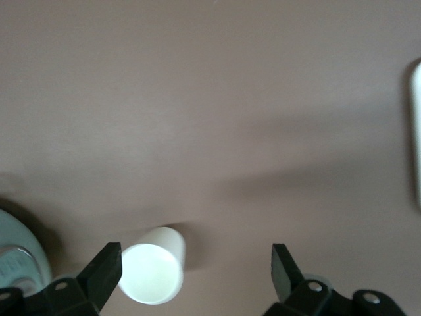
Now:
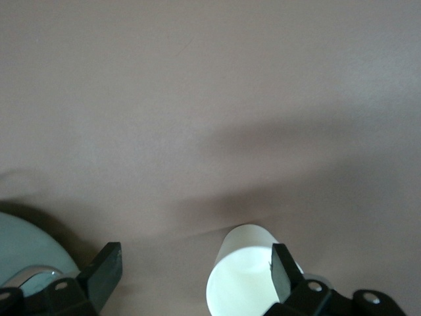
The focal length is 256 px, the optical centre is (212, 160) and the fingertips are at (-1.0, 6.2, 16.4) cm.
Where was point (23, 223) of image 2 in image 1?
[4, 214]
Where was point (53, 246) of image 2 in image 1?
[25, 232]
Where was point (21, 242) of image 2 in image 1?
[0, 228]
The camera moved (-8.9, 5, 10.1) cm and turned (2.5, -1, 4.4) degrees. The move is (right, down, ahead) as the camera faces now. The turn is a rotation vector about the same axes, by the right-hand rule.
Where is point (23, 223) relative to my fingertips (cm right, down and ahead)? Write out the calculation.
Same point in image 1: (4, 214)
Lens distortion: small
With the camera's turn undone = (4, 214) rotated by (-2.5, 1, -4.4) degrees = (14, 241)
Parallax in y = 241 − 223 = 18 px
Pixels from centre = 241 − 160 = 81 px
Depth = (focal length × move down − pixels from centre × move ahead) ÷ parallax = (256 × 5 − 81 × 10.1) ÷ 18 = (1280 − 818.1) ÷ 18 = 461.9 ÷ 18 = 25.7 cm
Right of the camera ≈ -19.3 cm
Down from the camera ≈ 6.4 cm
From the fingertips = (right, down, depth) − fingertips = (-19.3, 6.4, 25.7) − (-1.0, 6.2, 16.4) = (-18.3, 0.2, 9.3) cm
Between the fingers? no
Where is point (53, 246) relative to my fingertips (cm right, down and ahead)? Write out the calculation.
Same point in image 1: (25, 232)
Lens distortion: small, but the shift is too small to rely on once the turn is undone
Depth ≈ 25.5 cm
Right of the camera ≈ -16.0 cm
Down from the camera ≈ 8.6 cm
From the fingertips = (right, down, depth) − fingertips = (-16.0, 8.6, 25.5) − (-1.0, 6.2, 16.4) = (-15.0, 2.4, 9.1) cm
Between the fingers? no
